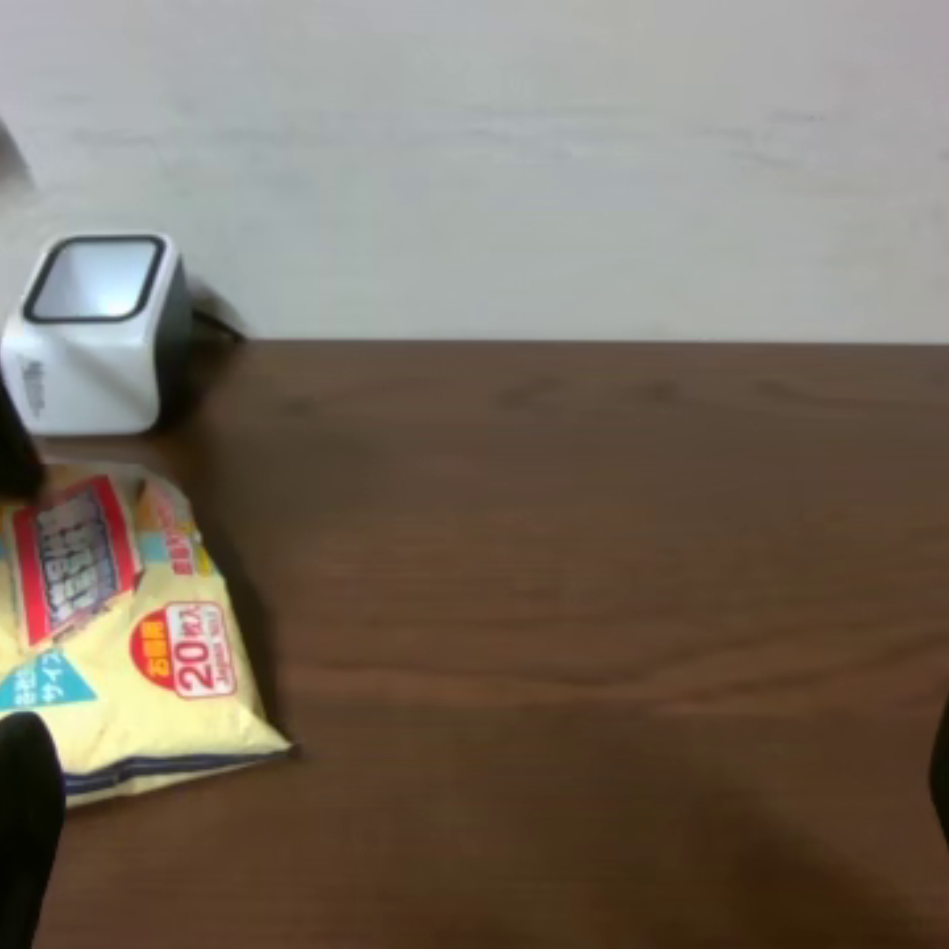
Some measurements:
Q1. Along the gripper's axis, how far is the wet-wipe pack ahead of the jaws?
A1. 19.2 cm.

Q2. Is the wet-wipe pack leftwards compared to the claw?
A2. Yes.

